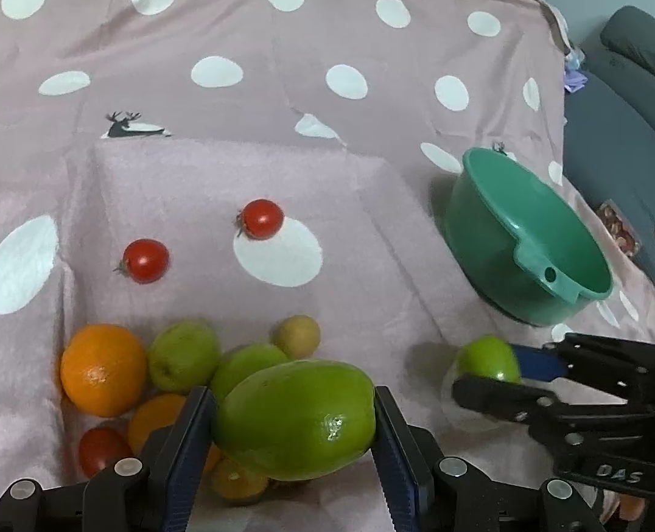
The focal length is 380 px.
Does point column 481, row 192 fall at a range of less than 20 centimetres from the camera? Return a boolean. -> False
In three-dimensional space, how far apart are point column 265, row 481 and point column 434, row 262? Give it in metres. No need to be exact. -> ~0.21 metres
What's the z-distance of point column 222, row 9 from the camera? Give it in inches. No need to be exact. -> That's 17 inches.
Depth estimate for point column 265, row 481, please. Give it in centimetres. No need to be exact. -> The depth is 15 centimetres.
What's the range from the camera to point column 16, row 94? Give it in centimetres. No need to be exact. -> I'd estimate 30 centimetres.
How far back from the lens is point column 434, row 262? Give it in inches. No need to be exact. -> Roughly 11 inches from the viewpoint.
